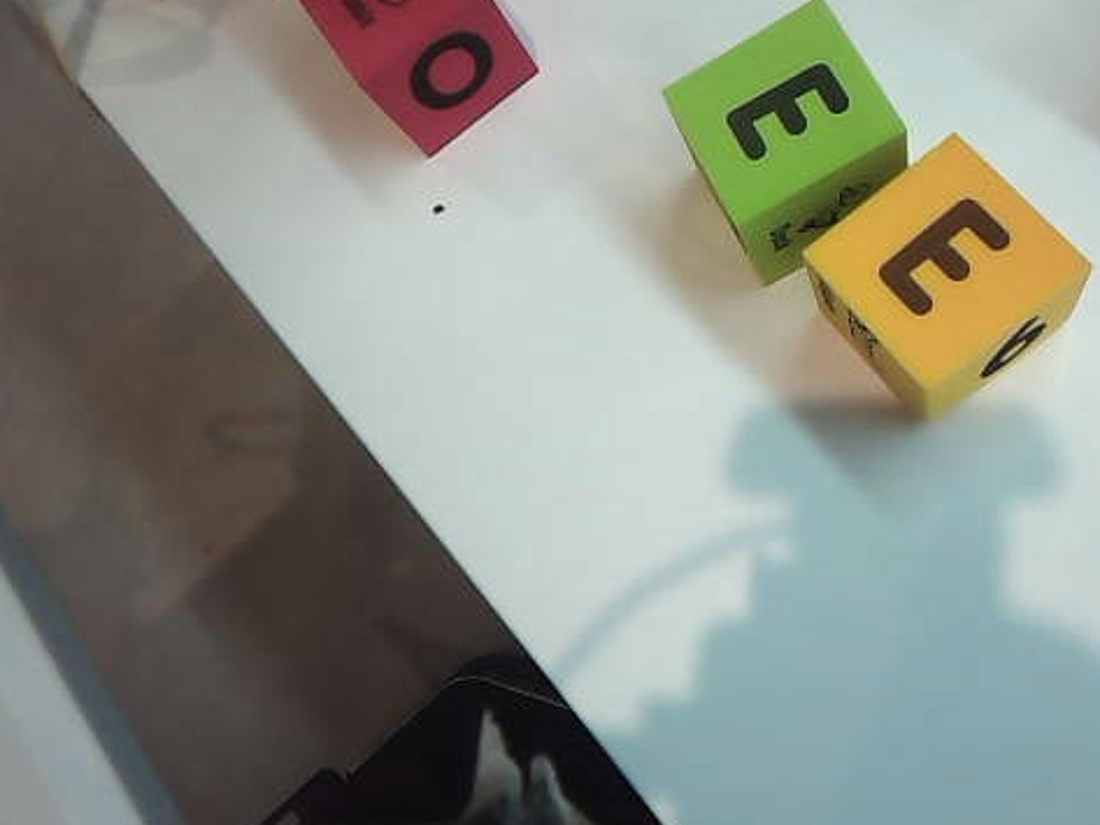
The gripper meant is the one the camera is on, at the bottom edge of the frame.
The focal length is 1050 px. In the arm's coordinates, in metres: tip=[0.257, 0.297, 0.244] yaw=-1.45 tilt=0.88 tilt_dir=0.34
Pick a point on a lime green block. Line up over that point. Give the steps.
Lime green block: at (787, 133)
Spot straight below the gripper: (796, 745)
Error right in the image ~ 0.009 m
Error up in the image ~ 0.159 m
Image right, in the arm's axes = (cos(yaw), sin(yaw)) = (cos(-1.45), sin(-1.45)) = (0.121, -0.993)
Image up, in the arm's axes = (-sin(yaw), cos(yaw)) = (0.993, 0.121)
Move = error right * image right + error up * image up = 0.009 * (0.121, -0.993) + 0.159 * (0.993, 0.121) = (0.159, 0.010) m
Target = tip + move = (0.257, 0.297) + (0.159, 0.010) = (0.416, 0.307) m
Distance to move = sqrt(0.159**2 + 0.010**2) = 0.159 m
Lined up before the move (within 0.02 m)? 0.159 >= 0.02, so no
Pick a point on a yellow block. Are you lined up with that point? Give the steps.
Yellow block: at (945, 270)
Spot straight below the gripper: (796, 745)
Error right in the image ~ 0.047 m
Error up in the image ~ 0.116 m
Image right, in the arm's axes = (cos(yaw), sin(yaw)) = (cos(-1.45), sin(-1.45)) = (0.121, -0.993)
Image up, in the arm's axes = (-sin(yaw), cos(yaw)) = (0.993, 0.121)
Move = error right * image right + error up * image up = 0.047 * (0.121, -0.993) + 0.116 * (0.993, 0.121) = (0.121, -0.033) m
Target = tip + move = (0.257, 0.297) + (0.121, -0.033) = (0.378, 0.264) m
Distance to move = sqrt(0.121**2 + (-0.033)**2) = 0.125 m
Lined up (within 0.02 m)? 0.125 >= 0.02, so no
